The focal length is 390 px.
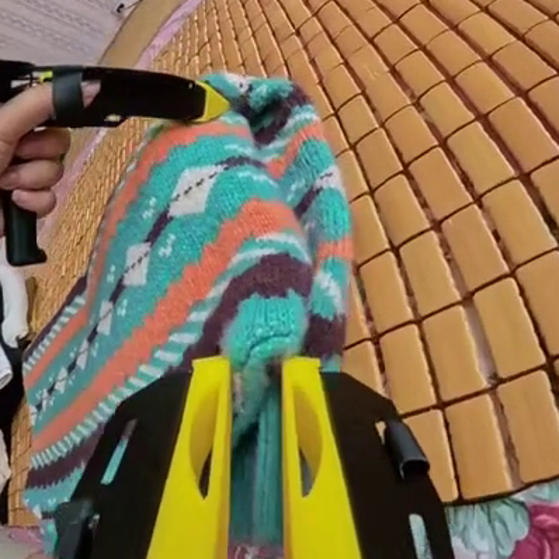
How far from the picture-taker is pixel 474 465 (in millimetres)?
150

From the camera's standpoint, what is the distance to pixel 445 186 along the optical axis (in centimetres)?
20.9

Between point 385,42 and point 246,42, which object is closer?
point 385,42

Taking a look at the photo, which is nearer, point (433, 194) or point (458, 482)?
point (458, 482)

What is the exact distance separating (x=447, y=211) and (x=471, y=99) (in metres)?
0.076

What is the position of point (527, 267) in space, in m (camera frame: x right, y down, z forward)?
(0.114, -0.010, 0.165)

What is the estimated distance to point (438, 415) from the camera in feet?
0.560

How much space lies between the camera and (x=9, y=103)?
0.622ft

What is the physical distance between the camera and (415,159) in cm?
23.1

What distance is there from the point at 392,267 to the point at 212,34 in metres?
0.566

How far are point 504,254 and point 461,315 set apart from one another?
3.6 cm

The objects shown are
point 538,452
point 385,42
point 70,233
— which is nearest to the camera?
point 538,452

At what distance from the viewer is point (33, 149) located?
21.4cm

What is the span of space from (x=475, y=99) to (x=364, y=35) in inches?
5.51

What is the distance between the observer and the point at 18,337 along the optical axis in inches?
33.15

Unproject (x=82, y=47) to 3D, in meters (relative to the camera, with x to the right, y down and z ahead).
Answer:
(-0.966, -1.235, 1.724)

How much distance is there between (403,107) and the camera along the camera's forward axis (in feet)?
0.819

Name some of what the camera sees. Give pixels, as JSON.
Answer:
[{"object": "sweater", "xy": [194, 246]}]
